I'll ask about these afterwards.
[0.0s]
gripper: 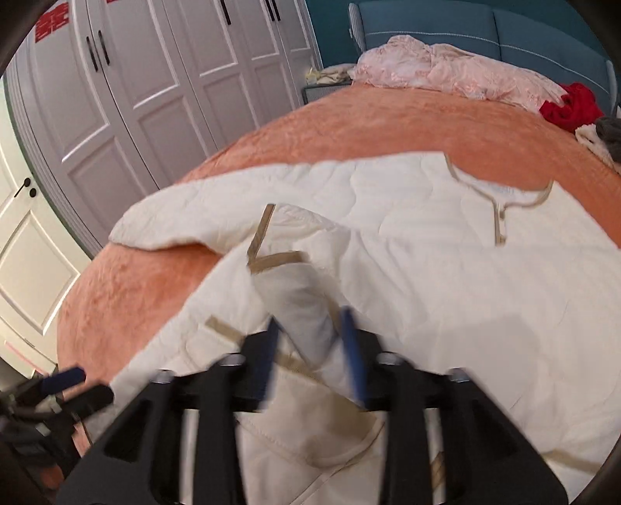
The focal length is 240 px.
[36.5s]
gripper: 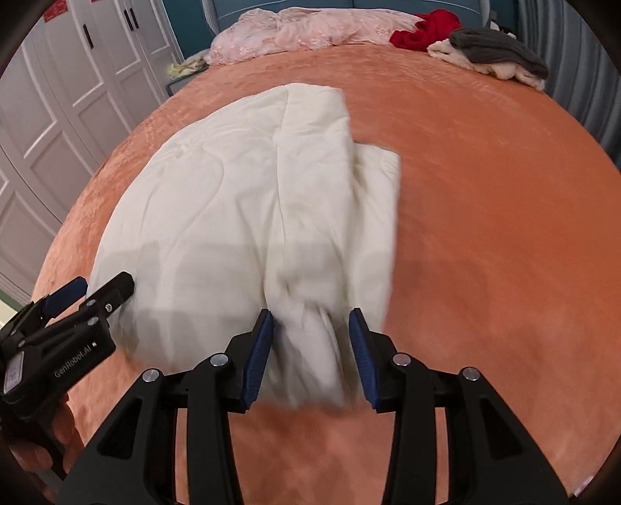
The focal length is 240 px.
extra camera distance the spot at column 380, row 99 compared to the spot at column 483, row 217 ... 172 millimeters
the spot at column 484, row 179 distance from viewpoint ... 227 millimeters
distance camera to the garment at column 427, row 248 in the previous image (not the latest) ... 203 millimeters
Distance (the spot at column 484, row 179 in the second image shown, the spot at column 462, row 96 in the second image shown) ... 333 millimeters
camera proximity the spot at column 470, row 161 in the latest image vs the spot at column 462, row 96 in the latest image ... the spot at column 470, row 161 in the latest image
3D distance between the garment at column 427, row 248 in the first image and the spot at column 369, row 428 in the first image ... 159 millimeters
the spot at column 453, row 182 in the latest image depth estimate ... 230 millimeters
